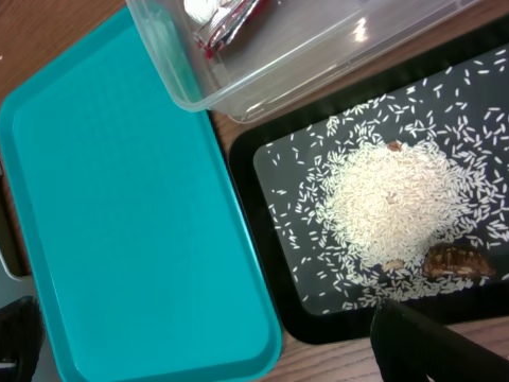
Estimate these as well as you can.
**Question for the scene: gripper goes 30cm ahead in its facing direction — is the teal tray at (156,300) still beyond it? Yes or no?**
No

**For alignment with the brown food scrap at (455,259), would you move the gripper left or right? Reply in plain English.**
The lateral correction needed for the brown food scrap at (455,259) is to the right.

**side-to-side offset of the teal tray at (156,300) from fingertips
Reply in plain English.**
Seen from the wrist camera, the teal tray at (156,300) is offset from the fingertips by 5.7cm to the left.

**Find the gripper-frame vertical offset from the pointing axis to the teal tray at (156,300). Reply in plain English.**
The up/down move of the end effector in its own frame that lines it up with the teal tray at (156,300) is 20.3cm down.

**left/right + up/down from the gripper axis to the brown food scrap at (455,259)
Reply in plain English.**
In the end effector's frame, pointing the fingers straight at the brown food scrap at (455,259) calls for a shift of 18.6cm to the right and 8.3cm down.

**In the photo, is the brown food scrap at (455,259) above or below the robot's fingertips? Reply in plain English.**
The brown food scrap at (455,259) appears above the robot's fingertips in the photo.

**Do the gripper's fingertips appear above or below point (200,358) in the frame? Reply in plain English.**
In the frame, the gripper's fingertips are above point (200,358).

